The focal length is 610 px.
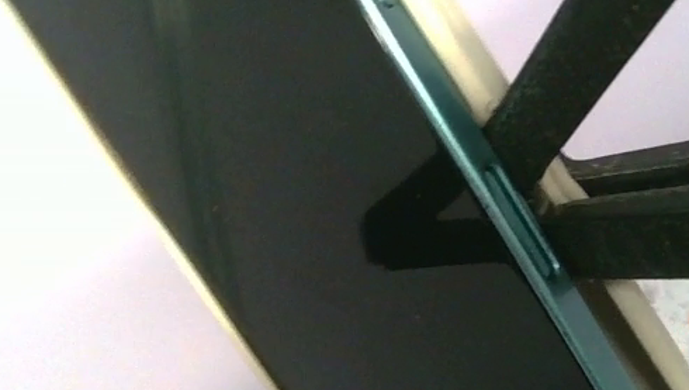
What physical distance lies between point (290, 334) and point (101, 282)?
28.9cm

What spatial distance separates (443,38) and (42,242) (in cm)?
33.0

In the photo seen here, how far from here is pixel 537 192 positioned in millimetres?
84

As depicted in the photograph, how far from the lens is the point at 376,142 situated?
8.6cm

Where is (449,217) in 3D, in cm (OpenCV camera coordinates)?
(1.5, 0.3, 8.4)

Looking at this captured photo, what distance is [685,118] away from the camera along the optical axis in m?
0.539

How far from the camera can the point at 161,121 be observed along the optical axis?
0.361 feet

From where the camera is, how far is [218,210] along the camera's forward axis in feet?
0.367

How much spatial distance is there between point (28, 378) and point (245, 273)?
1.053 feet

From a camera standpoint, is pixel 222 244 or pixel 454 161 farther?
pixel 222 244

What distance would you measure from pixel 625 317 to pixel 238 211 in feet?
0.216

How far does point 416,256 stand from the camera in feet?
0.297

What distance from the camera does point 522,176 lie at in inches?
3.23

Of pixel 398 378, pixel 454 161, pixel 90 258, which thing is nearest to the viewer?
pixel 454 161

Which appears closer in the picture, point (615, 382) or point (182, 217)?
point (615, 382)

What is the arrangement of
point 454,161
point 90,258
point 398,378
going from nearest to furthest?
point 454,161
point 398,378
point 90,258

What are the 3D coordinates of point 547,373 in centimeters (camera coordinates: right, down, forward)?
(2.9, 2.6, 8.4)

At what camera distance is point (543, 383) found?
0.086 metres

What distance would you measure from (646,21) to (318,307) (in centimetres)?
6.9

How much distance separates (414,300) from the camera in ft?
0.310

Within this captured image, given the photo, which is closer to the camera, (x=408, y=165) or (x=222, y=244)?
(x=408, y=165)

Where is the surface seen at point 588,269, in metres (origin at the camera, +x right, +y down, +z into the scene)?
(0.033, 0.010, 0.081)

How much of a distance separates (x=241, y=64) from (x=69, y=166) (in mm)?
286
